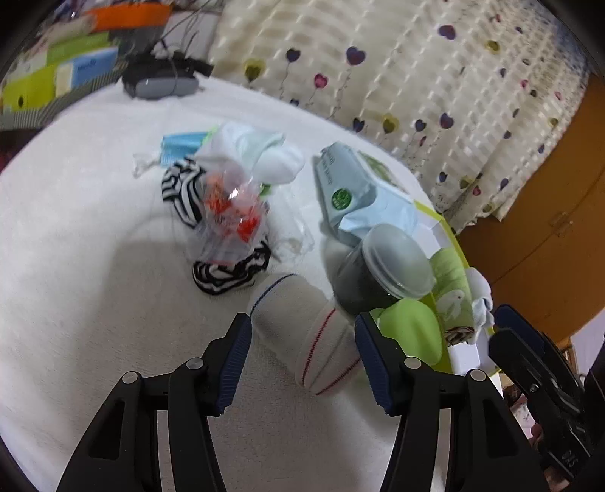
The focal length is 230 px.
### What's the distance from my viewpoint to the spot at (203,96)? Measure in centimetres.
~32.1 cm.

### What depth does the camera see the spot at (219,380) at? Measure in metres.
~0.068 m.

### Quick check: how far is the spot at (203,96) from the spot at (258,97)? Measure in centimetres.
~12.8 cm.

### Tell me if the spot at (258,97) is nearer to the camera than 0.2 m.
No.

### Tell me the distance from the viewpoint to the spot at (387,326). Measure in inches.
~5.2 in.

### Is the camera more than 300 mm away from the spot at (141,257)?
No.

